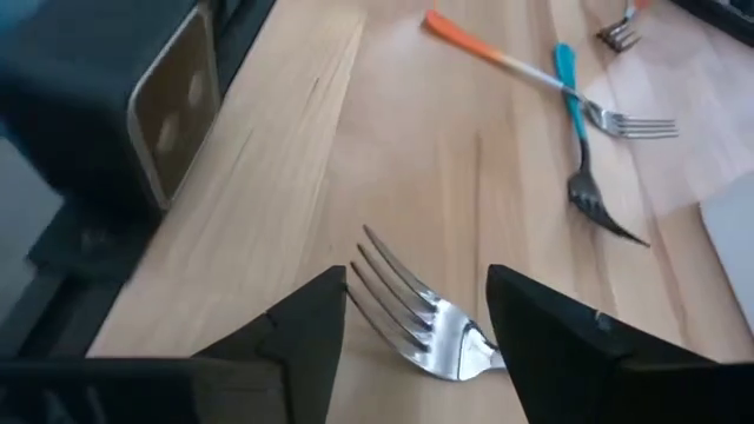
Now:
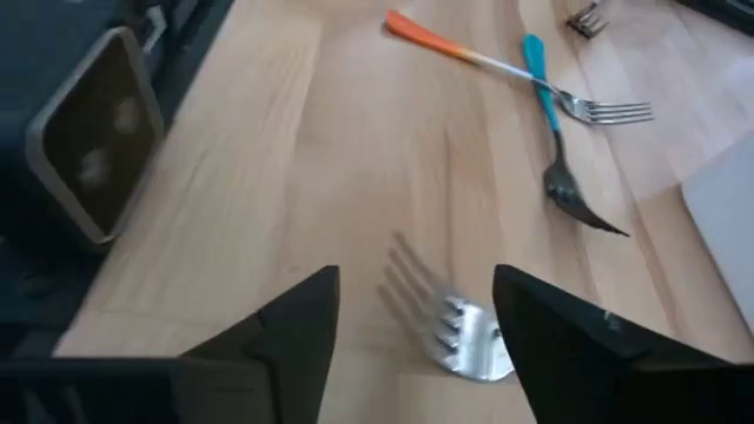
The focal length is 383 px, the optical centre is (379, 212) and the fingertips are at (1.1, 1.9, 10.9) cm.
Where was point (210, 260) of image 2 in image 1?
[254, 234]
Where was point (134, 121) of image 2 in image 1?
[199, 93]
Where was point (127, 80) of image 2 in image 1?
[201, 57]
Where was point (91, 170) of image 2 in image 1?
[165, 134]
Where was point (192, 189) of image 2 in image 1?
[240, 163]
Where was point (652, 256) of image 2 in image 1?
[667, 267]
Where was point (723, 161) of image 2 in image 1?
[742, 185]
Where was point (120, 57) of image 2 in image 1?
[200, 33]
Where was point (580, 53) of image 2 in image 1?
[609, 66]
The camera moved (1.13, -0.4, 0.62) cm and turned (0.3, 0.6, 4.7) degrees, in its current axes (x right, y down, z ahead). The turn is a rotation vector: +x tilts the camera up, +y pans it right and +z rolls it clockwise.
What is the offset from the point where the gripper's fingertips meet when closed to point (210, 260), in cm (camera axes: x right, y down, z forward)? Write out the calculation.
Match in image 1: (254, 234)
Lens distortion: small
With the camera's turn undone = (254, 234) rotated by (-0.3, -0.6, -4.7) degrees = (252, 246)
Disparity in x = 252 − 210 = 42 px
Pixels from centre = 252 − 379 = -127 px
Depth = (focal length × move right − pixels from centre × move ahead) / disparity = (383 × 1.13 − (-127) × 0.62) / 42 = (432.79 − (-78.74)) / 42 = 511.53 / 42 = 12.2 cm
Right of the camera = (x − centre x) × depth / focal length = (210 − 379) × 12.2 / 383 = -5.4 cm
Down from the camera = (y − centre y) × depth / focal length = (260 − 212) × 12.2 / 383 = 1.5 cm
From the fingertips = (right, down, depth) − fingertips = (-5.4, 1.5, 12.2) − (1.1, 1.9, 10.9) = (-6.5, -0.4, 1.3) cm
If I closed now, would that point be between the fingertips? no
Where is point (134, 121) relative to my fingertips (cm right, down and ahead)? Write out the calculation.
Match in image 1: (199, 93)
Lens distortion: small
With the camera's turn undone = (199, 93) rotated by (-0.3, -0.6, -4.7) degrees = (185, 110)
Disparity in x = 185 − 134 = 51 px
Pixels from centre = 185 − 379 = -194 px
Depth = (focal length × move right − pixels from centre × move ahead) / disparity = (383 × 1.13 − (-194) × 0.62) / 51 = (432.79 − (-120.28)) / 51 = 553.07 / 51 = 10.8 cm
Right of the camera = (x − centre x) × depth / focal length = (134 − 379) × 10.8 / 383 = -6.9 cm
Down from the camera = (y − centre y) × depth / focal length = (121 − 212) × 10.8 / 383 = -2.6 cm
From the fingertips = (right, down, depth) − fingertips = (-6.9, -2.6, 10.8) − (1.1, 1.9, 10.9) = (-8.0, -4.5, -0.1) cm
If I closed now, would that point be between the fingertips? no
